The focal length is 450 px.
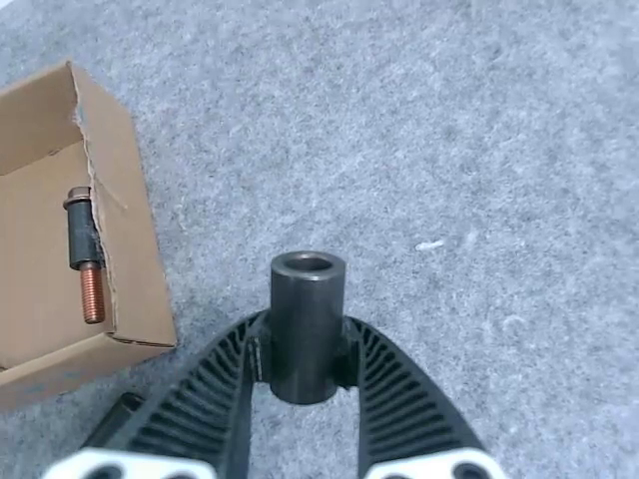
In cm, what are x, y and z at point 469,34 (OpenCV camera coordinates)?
(7.3, -10.9, 23.9)

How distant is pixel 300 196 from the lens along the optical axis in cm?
23.5

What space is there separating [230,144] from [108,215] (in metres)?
0.08

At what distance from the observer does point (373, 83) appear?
0.24m

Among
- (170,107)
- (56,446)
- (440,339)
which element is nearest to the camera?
(440,339)

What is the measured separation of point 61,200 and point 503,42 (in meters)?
0.27

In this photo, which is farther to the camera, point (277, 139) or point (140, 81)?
point (140, 81)

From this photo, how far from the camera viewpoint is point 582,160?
208mm

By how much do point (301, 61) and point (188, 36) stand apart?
81 mm

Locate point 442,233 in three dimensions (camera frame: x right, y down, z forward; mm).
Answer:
(53, -3, 213)

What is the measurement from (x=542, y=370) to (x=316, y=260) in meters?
0.12

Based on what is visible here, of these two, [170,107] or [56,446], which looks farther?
[170,107]

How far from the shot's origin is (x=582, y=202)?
203mm

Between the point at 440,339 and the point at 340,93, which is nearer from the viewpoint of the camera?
the point at 440,339

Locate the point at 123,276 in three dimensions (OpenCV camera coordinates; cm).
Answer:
(-9.2, 1.6, 19.9)

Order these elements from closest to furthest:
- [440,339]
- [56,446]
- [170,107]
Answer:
[440,339]
[56,446]
[170,107]

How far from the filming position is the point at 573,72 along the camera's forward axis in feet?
0.72

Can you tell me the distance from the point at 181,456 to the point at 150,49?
0.28m

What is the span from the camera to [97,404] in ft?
0.75

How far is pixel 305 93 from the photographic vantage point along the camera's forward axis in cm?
25.3

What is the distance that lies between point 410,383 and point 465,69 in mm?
188

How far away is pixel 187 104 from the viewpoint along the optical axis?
26.9 cm

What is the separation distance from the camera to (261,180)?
0.24 m
